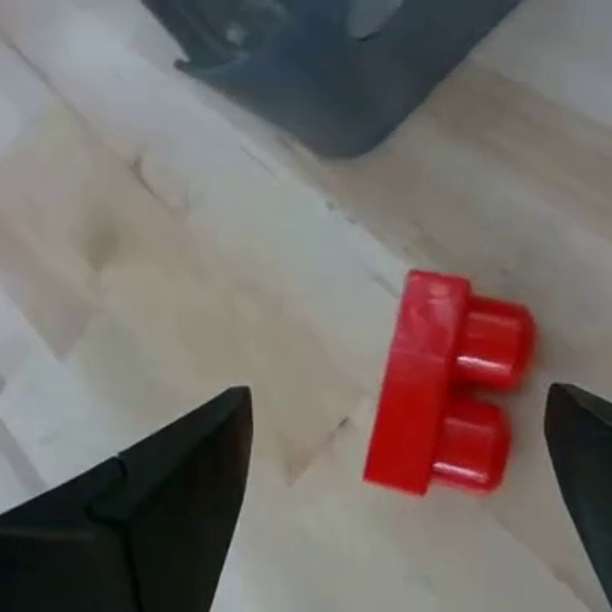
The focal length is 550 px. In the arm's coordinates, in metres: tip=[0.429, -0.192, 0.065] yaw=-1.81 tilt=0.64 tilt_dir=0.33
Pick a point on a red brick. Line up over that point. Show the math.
Red brick: at (442, 405)
Spot straight below the gripper: (458, 408)
Gap right in the picture ~ -0.003 m
Gap up in the picture ~ 0.001 m
Picture right, in the arm's axes = (cos(yaw), sin(yaw)) = (cos(-1.81), sin(-1.81)) = (-0.237, -0.972)
Picture up, in the arm's axes = (-sin(yaw), cos(yaw)) = (0.972, -0.237)
Move = gap right * picture right + gap up * picture up = -0.003 * (-0.237, -0.972) + 0.001 * (0.972, -0.237) = (0.002, 0.003) m
New position = tip + move = (0.429, -0.192) + (0.002, 0.003) = (0.431, -0.189) m
Distance to move = sqrt(0.002**2 + 0.003**2) = 0.004 m
Lined up already (within 0.02 m)? 0.004 < 0.02, so yes
